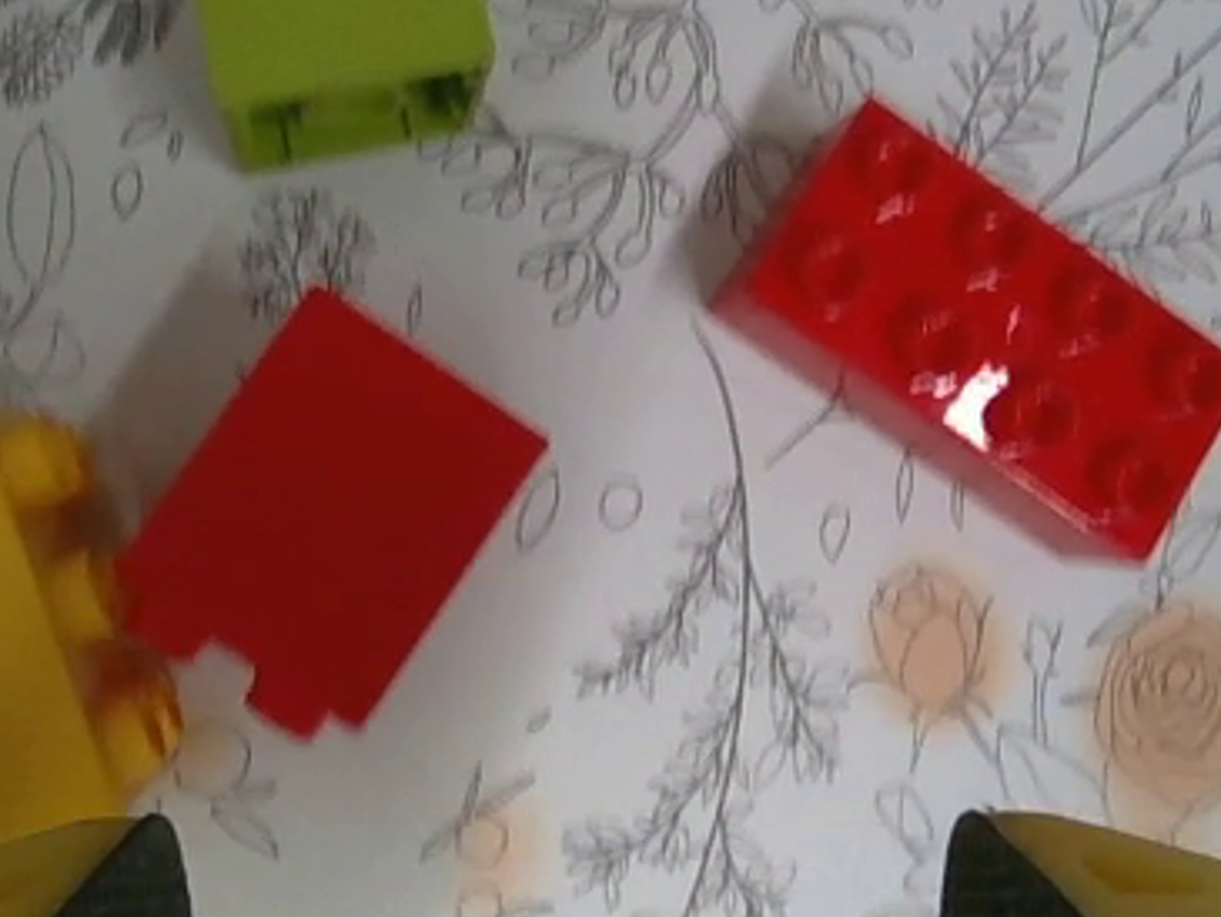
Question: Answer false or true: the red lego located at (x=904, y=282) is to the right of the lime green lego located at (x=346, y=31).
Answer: true

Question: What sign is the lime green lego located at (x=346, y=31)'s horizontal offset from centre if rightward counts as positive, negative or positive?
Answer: negative

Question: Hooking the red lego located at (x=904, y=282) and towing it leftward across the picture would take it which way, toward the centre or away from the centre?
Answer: toward the centre

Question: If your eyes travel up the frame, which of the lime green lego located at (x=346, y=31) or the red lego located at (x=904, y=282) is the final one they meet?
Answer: the lime green lego

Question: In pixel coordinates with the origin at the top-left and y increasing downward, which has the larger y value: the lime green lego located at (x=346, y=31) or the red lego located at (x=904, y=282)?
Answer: the red lego

